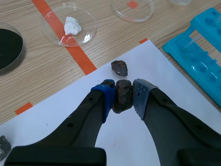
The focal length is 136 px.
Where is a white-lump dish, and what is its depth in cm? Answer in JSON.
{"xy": [83, 34], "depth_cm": 23.2}
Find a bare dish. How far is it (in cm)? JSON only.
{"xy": [133, 7], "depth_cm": 28.1}
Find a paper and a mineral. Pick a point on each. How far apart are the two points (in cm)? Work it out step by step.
Paper: pixel (45, 121), depth ≈ 16.9 cm
Mineral: pixel (123, 101), depth ≈ 14.6 cm
Difference in the image plane ≈ 10.0 cm
Depth difference = 16.9 − 14.6 = 2.3 cm
Distance = √(difference in the image plane² + depth difference²) = √(10.0² + 2.3²) = 10.3 cm
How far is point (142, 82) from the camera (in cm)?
13.3
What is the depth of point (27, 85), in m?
0.18
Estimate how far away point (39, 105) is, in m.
0.17
